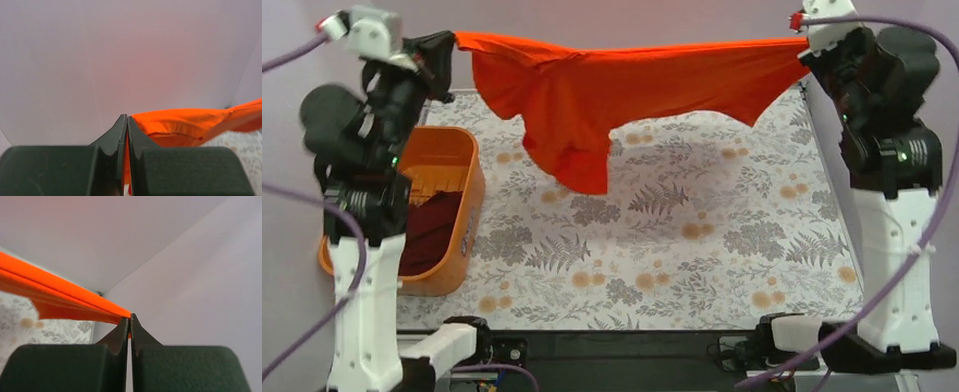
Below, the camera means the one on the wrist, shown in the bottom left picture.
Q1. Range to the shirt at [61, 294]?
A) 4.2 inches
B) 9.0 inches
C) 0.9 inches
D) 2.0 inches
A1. A)

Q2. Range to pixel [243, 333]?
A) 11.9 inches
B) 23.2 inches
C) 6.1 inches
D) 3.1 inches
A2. A)

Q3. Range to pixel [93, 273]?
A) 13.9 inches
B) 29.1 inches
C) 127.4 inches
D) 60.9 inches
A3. B)

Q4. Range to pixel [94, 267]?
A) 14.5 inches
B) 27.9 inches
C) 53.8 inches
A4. B)

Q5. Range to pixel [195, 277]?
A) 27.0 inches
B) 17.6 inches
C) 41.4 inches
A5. B)

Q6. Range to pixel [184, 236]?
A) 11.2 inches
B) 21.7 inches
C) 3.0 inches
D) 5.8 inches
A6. B)

